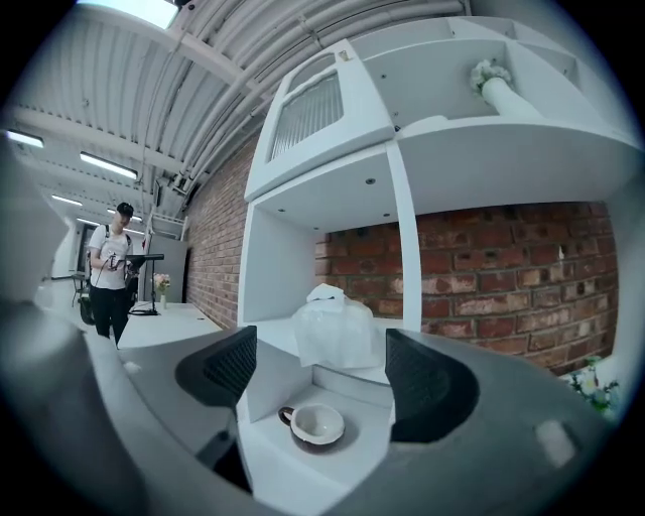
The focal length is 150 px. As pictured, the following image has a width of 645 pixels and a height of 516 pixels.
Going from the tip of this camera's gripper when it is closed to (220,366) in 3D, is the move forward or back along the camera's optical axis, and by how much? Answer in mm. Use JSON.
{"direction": "back", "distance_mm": 63}

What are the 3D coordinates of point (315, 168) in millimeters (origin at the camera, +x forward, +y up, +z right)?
(205, 126, -6)

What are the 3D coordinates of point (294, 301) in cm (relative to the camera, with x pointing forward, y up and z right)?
(36.6, -11.6, -6.2)

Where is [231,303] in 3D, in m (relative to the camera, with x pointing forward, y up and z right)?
(0.857, -0.307, -0.556)

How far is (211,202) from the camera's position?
148.7 centimetres

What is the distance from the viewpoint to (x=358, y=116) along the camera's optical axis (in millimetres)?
158

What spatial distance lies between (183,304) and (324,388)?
1.749 m

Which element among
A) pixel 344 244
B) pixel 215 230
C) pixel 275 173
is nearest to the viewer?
pixel 275 173

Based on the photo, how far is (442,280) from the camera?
12.83 inches

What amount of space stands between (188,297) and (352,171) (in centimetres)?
221.3

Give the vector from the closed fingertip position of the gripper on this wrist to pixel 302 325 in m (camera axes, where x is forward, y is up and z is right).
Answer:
(0.038, -0.017, -0.010)

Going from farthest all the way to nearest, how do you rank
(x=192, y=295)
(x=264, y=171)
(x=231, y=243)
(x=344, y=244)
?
1. (x=192, y=295)
2. (x=231, y=243)
3. (x=344, y=244)
4. (x=264, y=171)

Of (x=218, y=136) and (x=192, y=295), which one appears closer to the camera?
(x=218, y=136)

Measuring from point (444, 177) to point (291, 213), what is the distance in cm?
29.5

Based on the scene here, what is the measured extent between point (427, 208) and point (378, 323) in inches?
10.81

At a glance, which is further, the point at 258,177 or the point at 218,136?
the point at 218,136

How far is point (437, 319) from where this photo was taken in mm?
316

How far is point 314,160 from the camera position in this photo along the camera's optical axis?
0.644ft

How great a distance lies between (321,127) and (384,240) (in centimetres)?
33.3

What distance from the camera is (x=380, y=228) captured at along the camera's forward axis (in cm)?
43.9

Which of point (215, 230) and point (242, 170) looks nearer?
point (242, 170)

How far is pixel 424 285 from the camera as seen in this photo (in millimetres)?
349

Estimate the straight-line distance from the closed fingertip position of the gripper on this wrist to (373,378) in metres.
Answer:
0.086

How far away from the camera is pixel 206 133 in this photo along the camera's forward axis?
3.645 feet

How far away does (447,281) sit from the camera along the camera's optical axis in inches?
12.55

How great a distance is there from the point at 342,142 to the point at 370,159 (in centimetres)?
4.2

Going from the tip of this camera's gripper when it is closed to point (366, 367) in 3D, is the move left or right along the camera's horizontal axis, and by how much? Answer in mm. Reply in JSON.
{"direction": "right", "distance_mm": 50}
